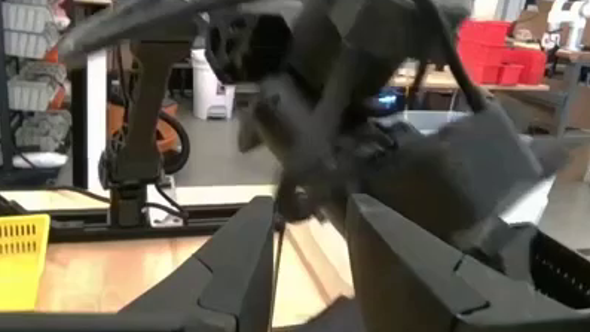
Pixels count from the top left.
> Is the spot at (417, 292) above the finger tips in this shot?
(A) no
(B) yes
(A)
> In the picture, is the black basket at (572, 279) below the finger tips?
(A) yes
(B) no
(A)
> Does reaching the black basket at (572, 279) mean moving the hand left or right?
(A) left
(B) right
(B)
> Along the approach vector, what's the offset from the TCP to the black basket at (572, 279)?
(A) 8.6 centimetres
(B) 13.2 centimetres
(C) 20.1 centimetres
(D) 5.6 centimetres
(C)
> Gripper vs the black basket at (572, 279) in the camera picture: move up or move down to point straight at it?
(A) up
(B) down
(B)
